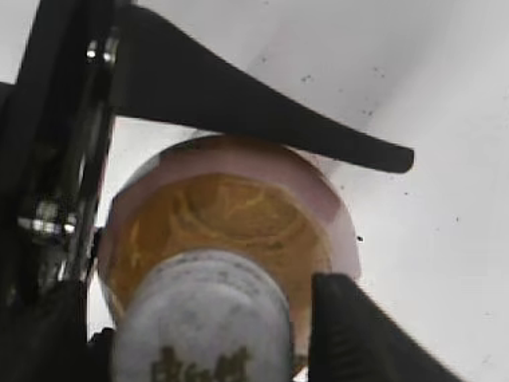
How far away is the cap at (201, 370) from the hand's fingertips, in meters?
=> It measures 0.024 meters.
